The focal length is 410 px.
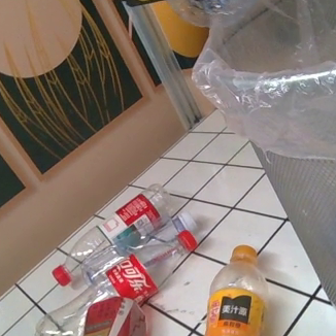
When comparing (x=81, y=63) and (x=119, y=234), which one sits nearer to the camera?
(x=119, y=234)

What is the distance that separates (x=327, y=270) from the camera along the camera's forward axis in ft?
1.168

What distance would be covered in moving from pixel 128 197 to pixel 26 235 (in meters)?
0.224

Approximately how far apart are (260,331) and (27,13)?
0.720 m

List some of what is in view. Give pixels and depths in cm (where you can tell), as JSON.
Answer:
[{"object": "red-label cola bottle", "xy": [126, 278], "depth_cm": 51.4}, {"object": "red-label water bottle", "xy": [136, 213]}]

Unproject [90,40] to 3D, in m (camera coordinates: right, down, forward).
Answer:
(-0.168, -0.273, 0.891)

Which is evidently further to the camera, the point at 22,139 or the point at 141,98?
the point at 141,98

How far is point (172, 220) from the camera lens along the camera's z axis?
0.608 m

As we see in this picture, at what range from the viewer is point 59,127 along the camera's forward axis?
2.814ft

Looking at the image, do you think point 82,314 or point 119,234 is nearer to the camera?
point 82,314

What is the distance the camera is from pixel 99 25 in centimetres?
90.2

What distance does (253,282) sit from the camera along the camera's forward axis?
419 mm

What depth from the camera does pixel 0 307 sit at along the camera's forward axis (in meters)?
0.699

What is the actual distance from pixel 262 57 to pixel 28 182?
0.594 metres

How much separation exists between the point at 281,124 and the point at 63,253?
0.616 metres

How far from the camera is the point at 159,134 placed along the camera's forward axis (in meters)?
1.017

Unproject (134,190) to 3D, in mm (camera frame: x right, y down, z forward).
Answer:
(-70, 47, 846)

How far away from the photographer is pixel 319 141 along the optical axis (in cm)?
22.9
